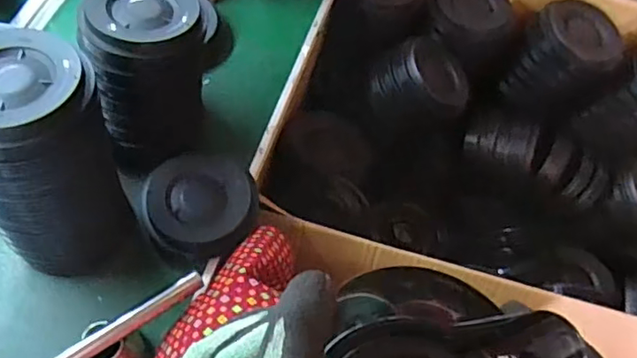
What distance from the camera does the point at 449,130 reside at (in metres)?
0.88

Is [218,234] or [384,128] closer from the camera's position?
[218,234]

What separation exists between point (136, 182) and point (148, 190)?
3.9cm

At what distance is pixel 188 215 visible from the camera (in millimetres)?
597

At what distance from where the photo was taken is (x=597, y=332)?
2.207ft

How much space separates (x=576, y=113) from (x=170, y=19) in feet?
2.21

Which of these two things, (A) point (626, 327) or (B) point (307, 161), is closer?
(A) point (626, 327)

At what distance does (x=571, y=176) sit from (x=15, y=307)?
746mm

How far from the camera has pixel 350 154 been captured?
2.682 ft

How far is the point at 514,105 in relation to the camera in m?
0.90

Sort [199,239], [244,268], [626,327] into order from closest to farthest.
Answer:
[244,268] < [199,239] < [626,327]

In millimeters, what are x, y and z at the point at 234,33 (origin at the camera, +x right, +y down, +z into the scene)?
(-112, -192, 767)

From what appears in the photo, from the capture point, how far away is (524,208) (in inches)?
34.99

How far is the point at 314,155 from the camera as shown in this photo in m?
0.81

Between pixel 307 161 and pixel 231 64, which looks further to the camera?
pixel 307 161

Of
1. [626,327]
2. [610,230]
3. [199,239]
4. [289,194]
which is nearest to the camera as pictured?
[199,239]

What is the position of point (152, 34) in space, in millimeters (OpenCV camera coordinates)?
(-157, -137, 542)

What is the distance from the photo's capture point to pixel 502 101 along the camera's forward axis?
90.4cm

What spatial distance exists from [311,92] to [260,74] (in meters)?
0.27

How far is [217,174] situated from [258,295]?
17.9 cm

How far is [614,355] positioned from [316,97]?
21.67 inches

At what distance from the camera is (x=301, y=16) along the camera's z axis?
30.95 inches

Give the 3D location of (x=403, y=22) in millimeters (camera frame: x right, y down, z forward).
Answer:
(118, -223, 860)
